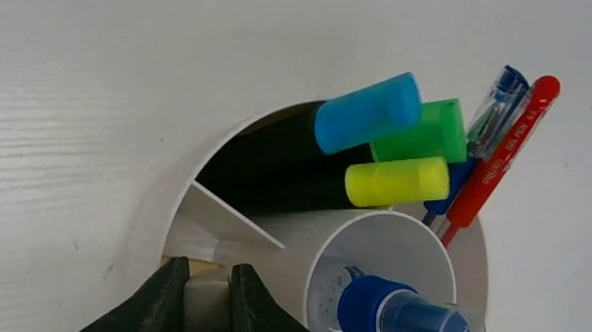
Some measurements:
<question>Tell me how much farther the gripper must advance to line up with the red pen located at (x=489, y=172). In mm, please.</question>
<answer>48 millimeters along the approach axis.</answer>
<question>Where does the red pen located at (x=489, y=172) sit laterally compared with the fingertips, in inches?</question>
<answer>Estimate: 4 inches to the right.</answer>
